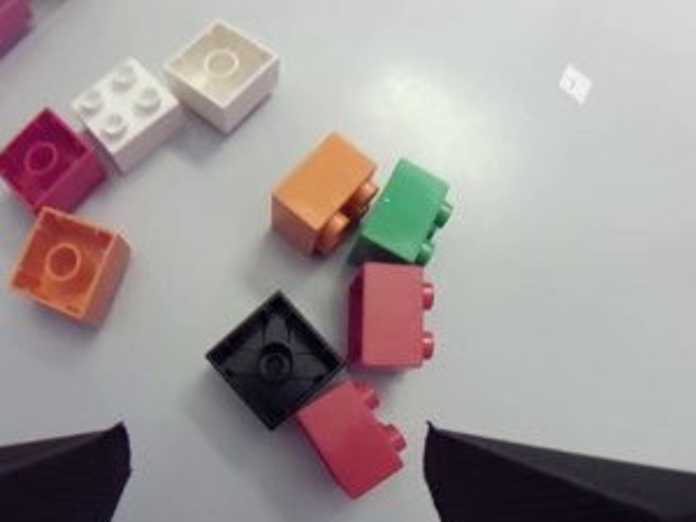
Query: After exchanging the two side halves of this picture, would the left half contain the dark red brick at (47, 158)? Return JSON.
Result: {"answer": "no"}
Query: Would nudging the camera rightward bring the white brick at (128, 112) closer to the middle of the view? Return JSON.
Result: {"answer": "no"}
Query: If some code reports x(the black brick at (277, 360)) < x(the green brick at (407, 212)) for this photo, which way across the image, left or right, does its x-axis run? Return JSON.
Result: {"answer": "right"}
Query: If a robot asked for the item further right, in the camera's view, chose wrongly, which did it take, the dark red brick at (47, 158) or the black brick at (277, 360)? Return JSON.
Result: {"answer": "the dark red brick"}
